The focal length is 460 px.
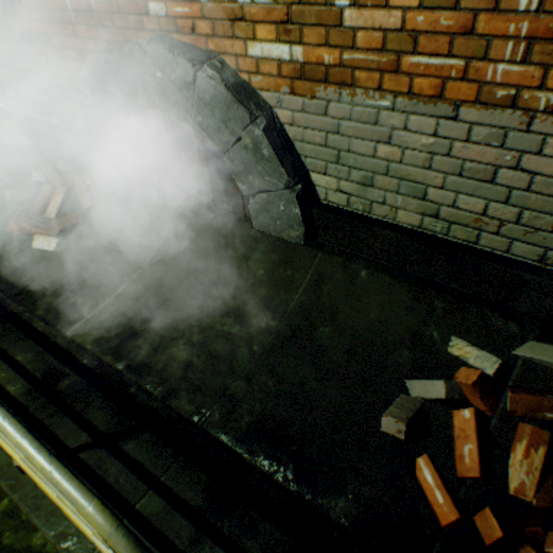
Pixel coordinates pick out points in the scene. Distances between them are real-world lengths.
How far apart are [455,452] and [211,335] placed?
1.52 metres

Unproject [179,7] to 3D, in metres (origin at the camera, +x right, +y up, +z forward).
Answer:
(-0.60, 1.65, 2.83)

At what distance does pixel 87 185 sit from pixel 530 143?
11.4 feet

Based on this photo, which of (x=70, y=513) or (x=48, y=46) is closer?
(x=70, y=513)

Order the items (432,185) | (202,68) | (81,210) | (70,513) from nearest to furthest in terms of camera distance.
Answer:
(70,513)
(432,185)
(202,68)
(81,210)

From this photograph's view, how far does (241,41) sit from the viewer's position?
8.88 feet

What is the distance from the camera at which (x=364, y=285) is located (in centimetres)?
283

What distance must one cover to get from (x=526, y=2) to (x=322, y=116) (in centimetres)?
108

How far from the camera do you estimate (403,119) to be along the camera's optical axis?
2408 millimetres

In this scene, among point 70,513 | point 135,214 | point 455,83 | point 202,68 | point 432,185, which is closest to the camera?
point 70,513

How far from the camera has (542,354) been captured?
7.64 feet

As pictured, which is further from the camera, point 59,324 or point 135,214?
point 135,214

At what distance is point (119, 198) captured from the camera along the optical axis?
3.92 metres

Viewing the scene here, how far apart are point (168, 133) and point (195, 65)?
2.33 ft

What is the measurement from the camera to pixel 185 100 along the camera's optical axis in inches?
117

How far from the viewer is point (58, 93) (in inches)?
164

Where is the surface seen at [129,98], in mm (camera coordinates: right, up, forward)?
(-1071, 1281, 3300)

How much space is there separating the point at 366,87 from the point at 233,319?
1.57m

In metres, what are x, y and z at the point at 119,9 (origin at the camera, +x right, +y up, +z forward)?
(-1.08, 1.83, 3.13)

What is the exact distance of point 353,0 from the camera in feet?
7.30

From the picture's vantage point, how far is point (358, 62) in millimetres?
2376

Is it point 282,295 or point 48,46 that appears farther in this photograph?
point 48,46

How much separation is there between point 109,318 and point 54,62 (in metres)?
2.41
